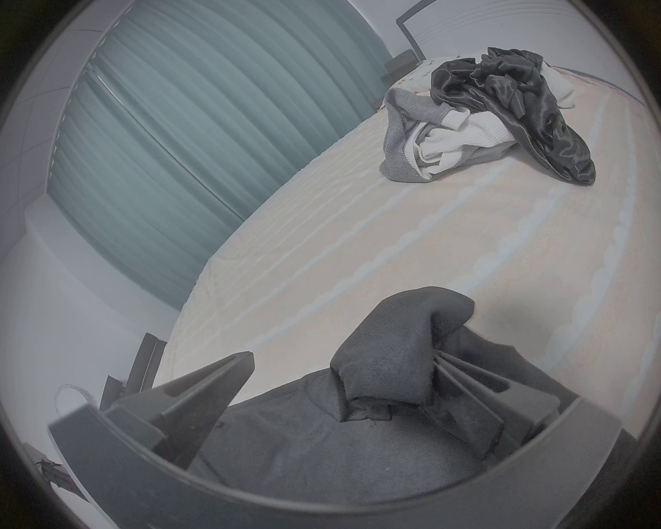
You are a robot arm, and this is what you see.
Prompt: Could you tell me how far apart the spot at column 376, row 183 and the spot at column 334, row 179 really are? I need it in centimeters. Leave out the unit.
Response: 18.5

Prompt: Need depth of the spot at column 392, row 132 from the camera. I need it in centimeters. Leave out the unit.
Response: 22.3

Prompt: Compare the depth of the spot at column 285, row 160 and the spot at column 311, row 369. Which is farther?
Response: spot at column 285, row 160

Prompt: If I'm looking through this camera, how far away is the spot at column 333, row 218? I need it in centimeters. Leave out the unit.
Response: 30.8

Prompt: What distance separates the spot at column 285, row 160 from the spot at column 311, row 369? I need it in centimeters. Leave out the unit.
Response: 136.2

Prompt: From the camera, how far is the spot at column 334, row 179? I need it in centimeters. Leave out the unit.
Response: 44.0

